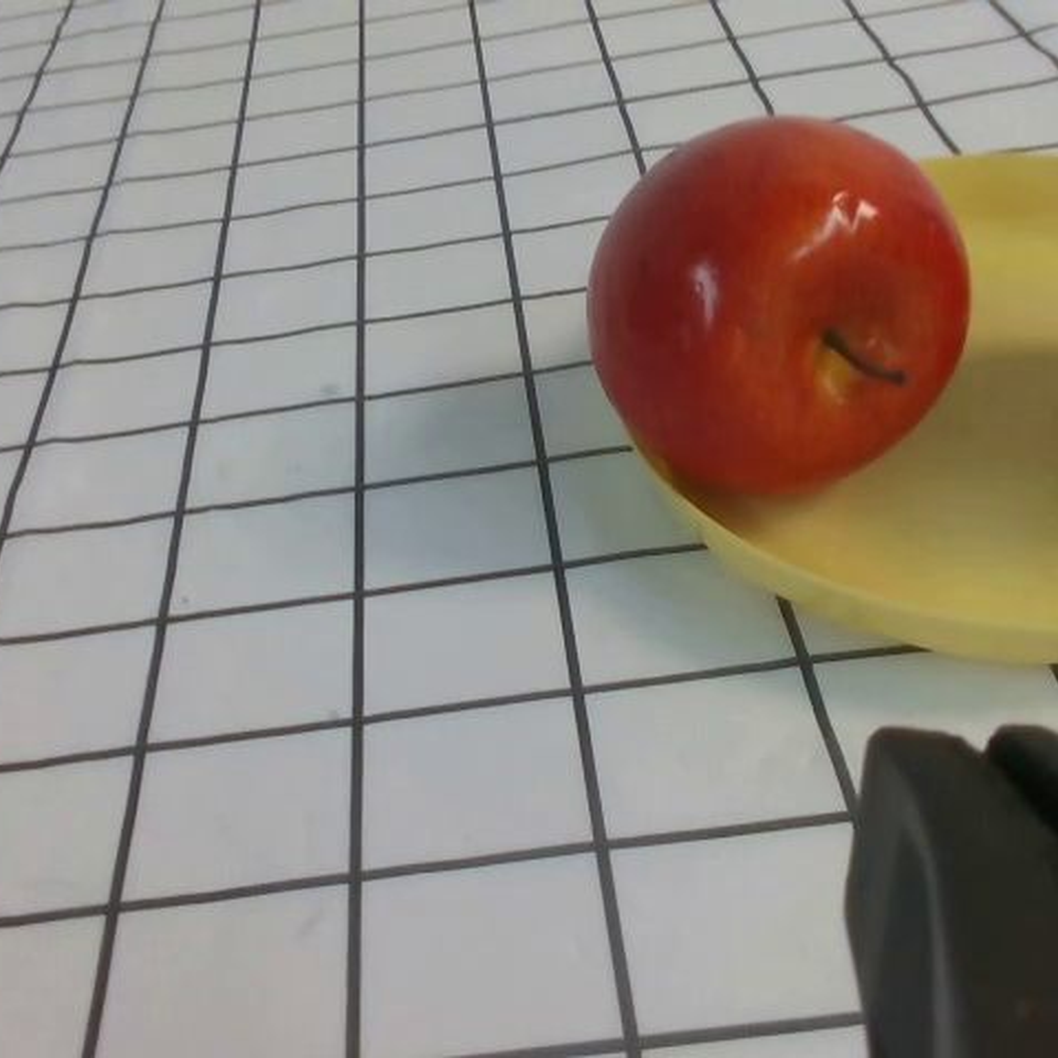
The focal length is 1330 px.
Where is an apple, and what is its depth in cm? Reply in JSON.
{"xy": [781, 298], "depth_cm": 26.7}
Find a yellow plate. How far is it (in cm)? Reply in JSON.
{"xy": [990, 538], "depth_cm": 30.0}
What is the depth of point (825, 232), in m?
0.265
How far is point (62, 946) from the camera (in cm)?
25.9
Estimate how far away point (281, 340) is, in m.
0.409
